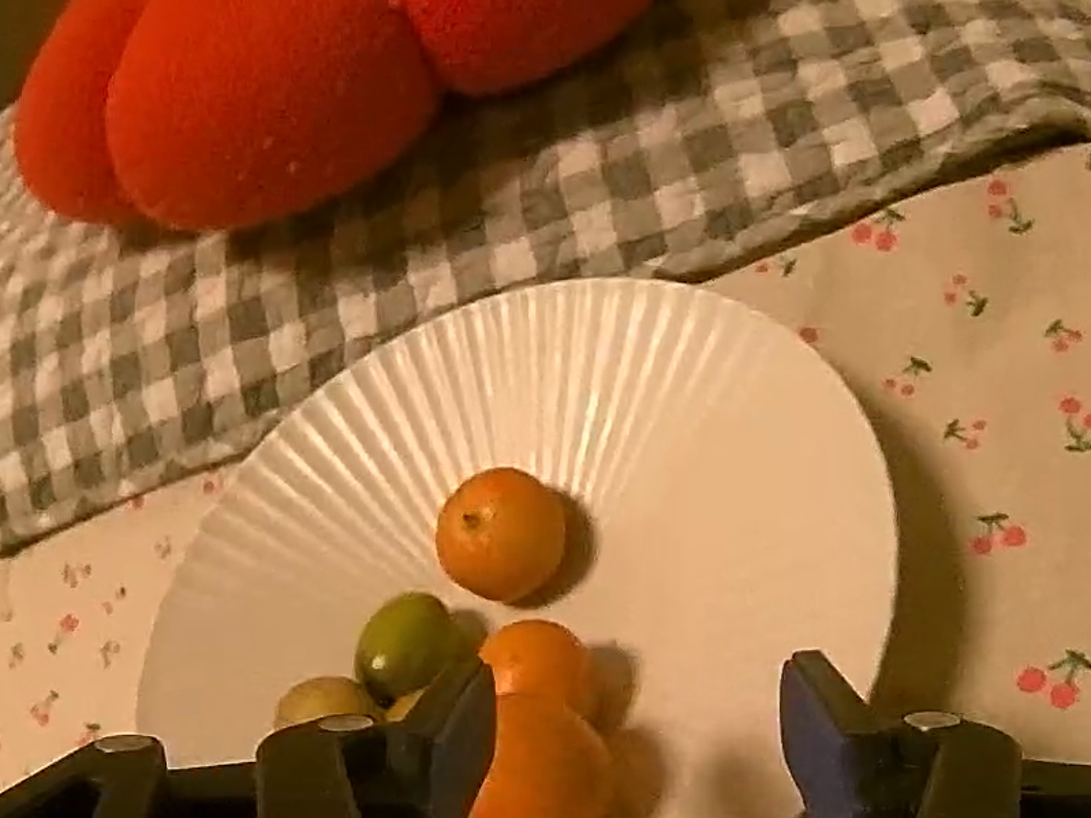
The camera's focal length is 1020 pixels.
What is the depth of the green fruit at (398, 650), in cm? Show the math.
Real size ≈ 3.0 cm
Endpoints: (366, 685), (443, 603)
Size in the image = √((443 − 366)² + (685 − 603)²) = 112 px
Depth = focal length × real size ÷ size in the image = 1020 × 3.0 ÷ 112 = 27.3 cm
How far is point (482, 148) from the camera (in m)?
0.368
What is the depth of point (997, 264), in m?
0.291
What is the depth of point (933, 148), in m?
0.309
